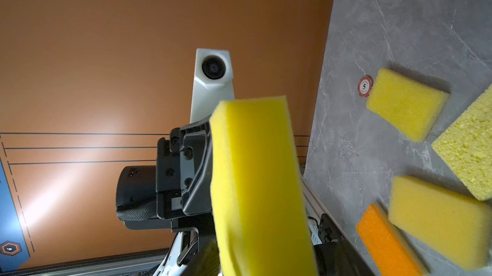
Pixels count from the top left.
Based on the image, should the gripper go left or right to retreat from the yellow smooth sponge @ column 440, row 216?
left
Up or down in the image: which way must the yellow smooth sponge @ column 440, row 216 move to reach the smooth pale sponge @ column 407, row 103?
up
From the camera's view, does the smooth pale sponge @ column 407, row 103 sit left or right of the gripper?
right
